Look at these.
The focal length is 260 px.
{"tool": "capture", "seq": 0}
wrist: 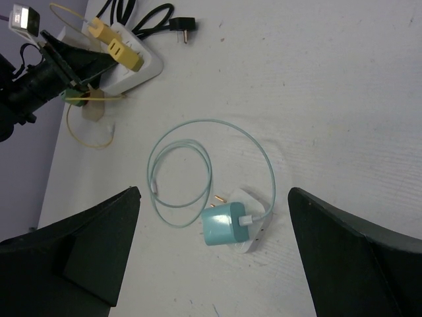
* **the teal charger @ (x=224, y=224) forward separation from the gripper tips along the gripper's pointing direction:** 0.042 metres.
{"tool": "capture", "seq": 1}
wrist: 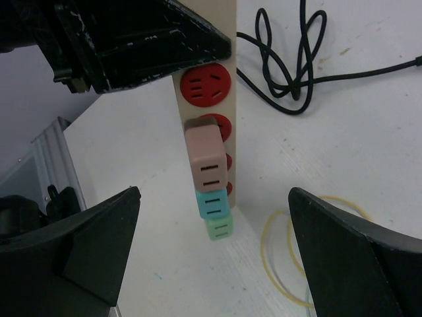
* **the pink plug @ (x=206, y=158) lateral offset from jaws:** 0.005 metres left.
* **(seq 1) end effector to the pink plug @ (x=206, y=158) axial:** 0.035 metres.
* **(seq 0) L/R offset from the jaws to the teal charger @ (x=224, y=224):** 0.010 metres right.
